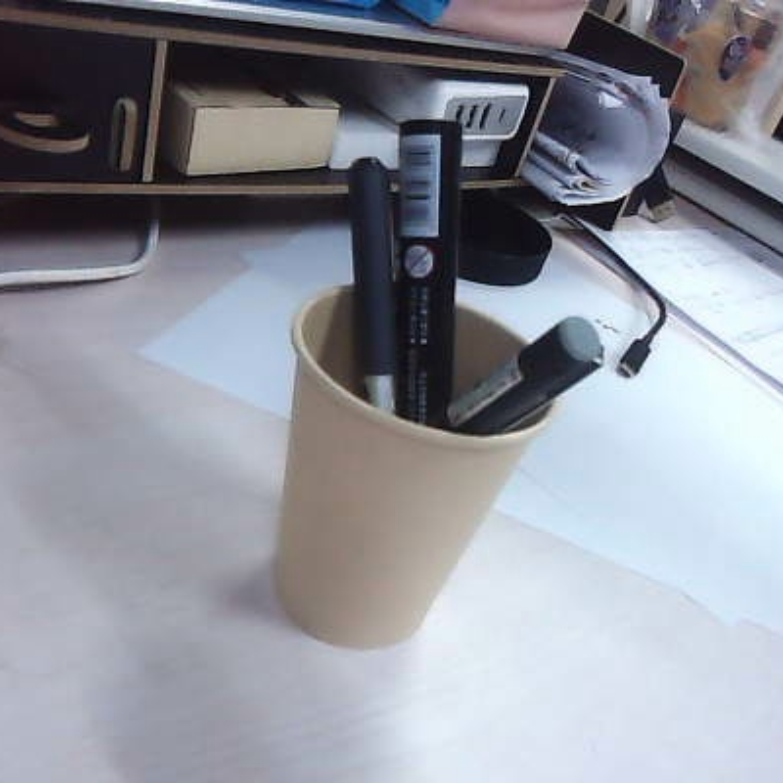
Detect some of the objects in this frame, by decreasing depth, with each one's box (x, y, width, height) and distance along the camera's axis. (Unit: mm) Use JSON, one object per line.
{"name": "black tape roll", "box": [460, 190, 92, 96], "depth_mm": 536}
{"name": "white power strip", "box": [333, 63, 196, 78], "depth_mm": 492}
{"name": "black usb cable", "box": [560, 213, 108, 165], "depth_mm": 480}
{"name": "small cardboard box", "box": [161, 80, 178, 96], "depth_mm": 402}
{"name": "beige paper cup", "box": [274, 288, 274, 360], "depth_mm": 224}
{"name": "black marker pen", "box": [348, 159, 49, 252], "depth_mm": 219}
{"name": "black marker pen", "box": [397, 121, 65, 306], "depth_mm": 217}
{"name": "black marker pen", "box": [446, 317, 157, 118], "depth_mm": 199}

